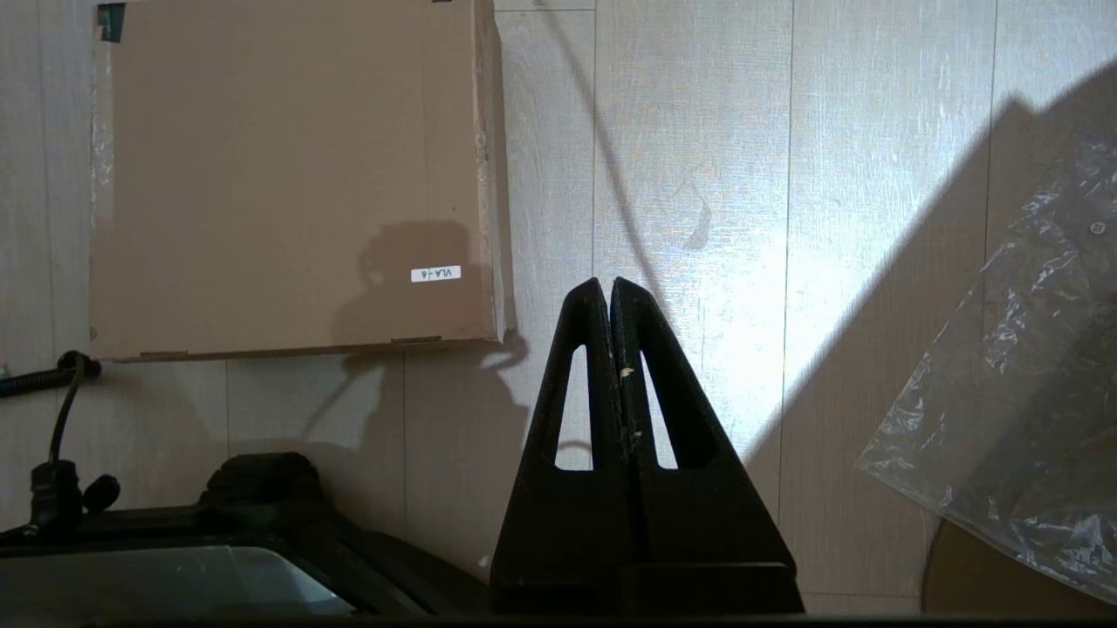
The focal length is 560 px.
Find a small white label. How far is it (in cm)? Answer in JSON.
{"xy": [435, 274], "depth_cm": 49.3}
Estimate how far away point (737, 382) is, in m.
0.65
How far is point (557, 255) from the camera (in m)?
0.66
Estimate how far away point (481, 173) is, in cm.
50.1
